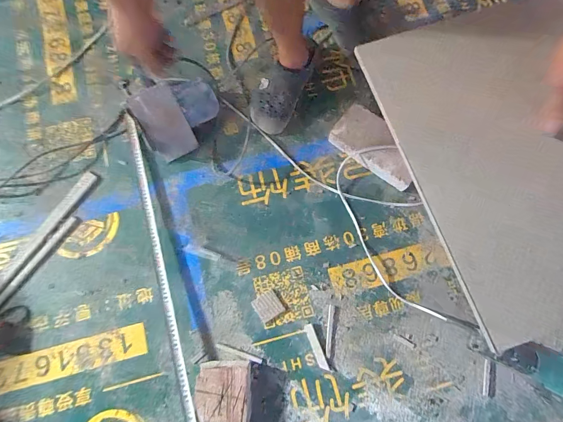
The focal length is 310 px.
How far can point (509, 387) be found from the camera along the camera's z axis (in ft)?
2.138

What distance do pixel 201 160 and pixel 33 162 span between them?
1.318 feet

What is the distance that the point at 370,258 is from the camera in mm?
707

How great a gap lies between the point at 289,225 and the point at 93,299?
0.468 meters

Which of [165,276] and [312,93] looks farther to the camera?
[312,93]

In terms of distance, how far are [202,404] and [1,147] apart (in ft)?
2.550

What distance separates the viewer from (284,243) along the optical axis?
72.1cm

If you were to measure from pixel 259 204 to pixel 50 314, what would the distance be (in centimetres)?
52.2

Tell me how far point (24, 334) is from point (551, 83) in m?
1.018

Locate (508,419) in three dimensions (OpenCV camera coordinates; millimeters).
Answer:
(479, 440, 647)

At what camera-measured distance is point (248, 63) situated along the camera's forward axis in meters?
0.804

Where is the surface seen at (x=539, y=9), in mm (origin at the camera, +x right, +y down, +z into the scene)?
(813, -637, 968)

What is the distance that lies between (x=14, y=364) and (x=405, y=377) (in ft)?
2.715

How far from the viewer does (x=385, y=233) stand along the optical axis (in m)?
0.721

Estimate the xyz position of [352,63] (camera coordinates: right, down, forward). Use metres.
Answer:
(0.189, -0.391, 0.813)

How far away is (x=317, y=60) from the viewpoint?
82.2 centimetres

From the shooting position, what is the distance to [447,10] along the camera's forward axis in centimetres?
86.3

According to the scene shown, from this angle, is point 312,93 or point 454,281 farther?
point 312,93

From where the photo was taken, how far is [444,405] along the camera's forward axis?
0.650m

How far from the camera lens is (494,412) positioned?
2.131 ft

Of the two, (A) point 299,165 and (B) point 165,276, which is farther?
(A) point 299,165
